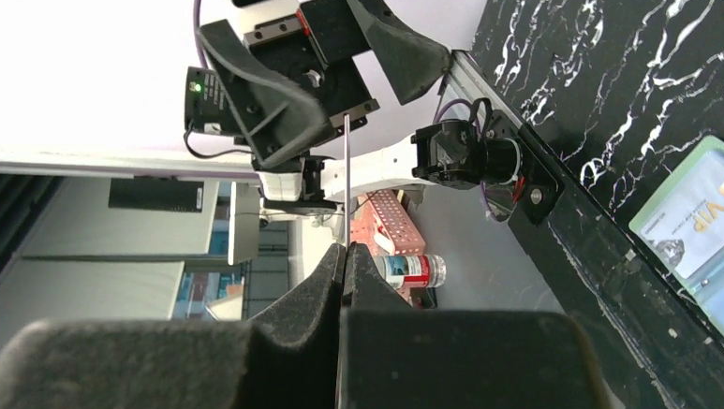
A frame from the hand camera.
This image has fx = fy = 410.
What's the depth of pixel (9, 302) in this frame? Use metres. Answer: Its depth is about 2.626 m.
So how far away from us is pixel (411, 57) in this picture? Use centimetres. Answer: Somewhere near 27.2 cm.
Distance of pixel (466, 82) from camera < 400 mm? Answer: No.
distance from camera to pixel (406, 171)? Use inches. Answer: Close to 21.5 in.
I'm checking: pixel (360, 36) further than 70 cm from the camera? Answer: No.
